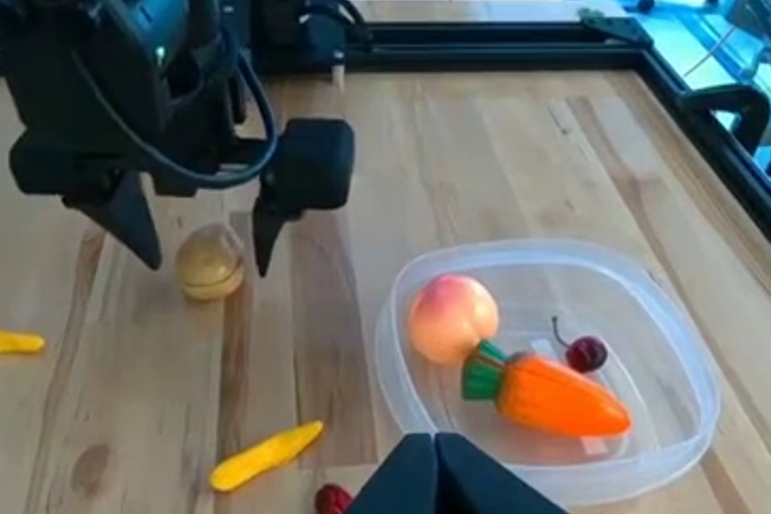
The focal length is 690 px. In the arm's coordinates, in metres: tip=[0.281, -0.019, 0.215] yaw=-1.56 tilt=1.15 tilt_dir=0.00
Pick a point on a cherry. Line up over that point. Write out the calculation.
Cherry: at (591, 353)
Where the gripper would land: below the image
Gap right in the image ≈ 0.125 m
Gap up in the image ≈ 0.225 m
Image right, in the arm's axes = (cos(yaw), sin(yaw)) = (cos(-1.56), sin(-1.56)) = (0.011, -1.000)
Image up, in the arm's axes = (-sin(yaw), cos(yaw)) = (1.000, 0.011)
Move = gap right × image right + gap up × image up = 0.125 × (0.011, -1.000) + 0.225 × (1.000, 0.011) = (0.226, -0.123) m
Target = tip + move = (0.281, -0.019) + (0.226, -0.123) = (0.507, -0.142) m
Length of the move = √(0.226² + (-0.123)²) = 0.257 m
Lined up before the move (within 0.02 m)? 0.257 ≥ 0.02, so no
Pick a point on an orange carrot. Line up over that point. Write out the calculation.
Orange carrot: at (557, 398)
Where the gripper would land: below the image
Gap right in the image ≈ 0.094 m
Gap up in the image ≈ 0.177 m
Image right, in the arm's axes = (cos(yaw), sin(yaw)) = (cos(-1.56), sin(-1.56)) = (0.011, -1.000)
Image up, in the arm's axes = (-sin(yaw), cos(yaw)) = (1.000, 0.011)
Move = gap right × image right + gap up × image up = 0.094 × (0.011, -1.000) + 0.177 × (1.000, 0.011) = (0.178, -0.092) m
Target = tip + move = (0.281, -0.019) + (0.178, -0.092) = (0.459, -0.111) m
Length of the move = √(0.178² + (-0.092)²) = 0.200 m
Lined up before the move (within 0.02 m)? 0.200 ≥ 0.02, so no
